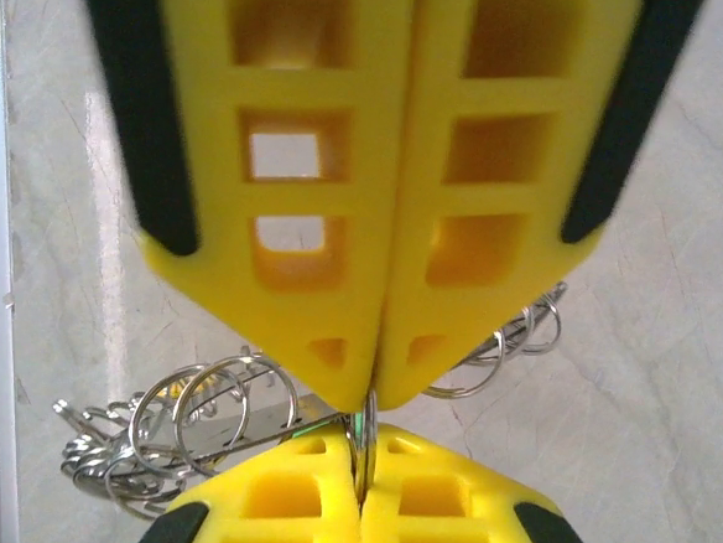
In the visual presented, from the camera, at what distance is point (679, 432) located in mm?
295

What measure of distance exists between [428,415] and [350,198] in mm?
249

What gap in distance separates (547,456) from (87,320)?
27.0 cm

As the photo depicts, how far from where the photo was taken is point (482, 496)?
6.5 cm

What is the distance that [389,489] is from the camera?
0.068m

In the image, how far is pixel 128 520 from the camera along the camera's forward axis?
0.830 feet

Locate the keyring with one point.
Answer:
(367, 438)

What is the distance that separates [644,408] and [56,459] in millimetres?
334

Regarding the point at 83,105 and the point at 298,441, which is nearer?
the point at 298,441

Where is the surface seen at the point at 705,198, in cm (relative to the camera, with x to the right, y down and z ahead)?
(21.9, -4.6, 31.1)

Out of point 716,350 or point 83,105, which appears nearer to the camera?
point 83,105

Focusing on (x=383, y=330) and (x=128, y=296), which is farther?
(x=128, y=296)

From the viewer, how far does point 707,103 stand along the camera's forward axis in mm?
317

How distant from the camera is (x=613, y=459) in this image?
0.947ft

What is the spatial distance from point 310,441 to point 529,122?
0.061 metres

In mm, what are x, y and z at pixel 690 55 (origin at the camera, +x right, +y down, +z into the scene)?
(215, -141, 318)

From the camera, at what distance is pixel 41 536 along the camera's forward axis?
247 millimetres

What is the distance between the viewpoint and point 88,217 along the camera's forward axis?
263 mm
